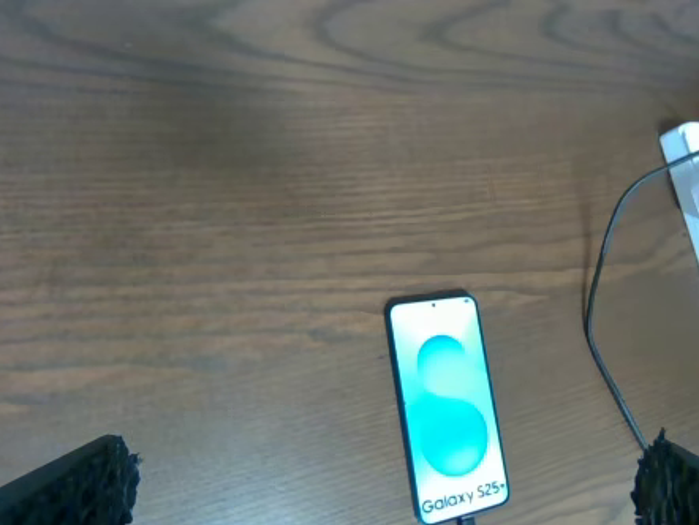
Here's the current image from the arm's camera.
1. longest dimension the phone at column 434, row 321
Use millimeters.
about 159 mm
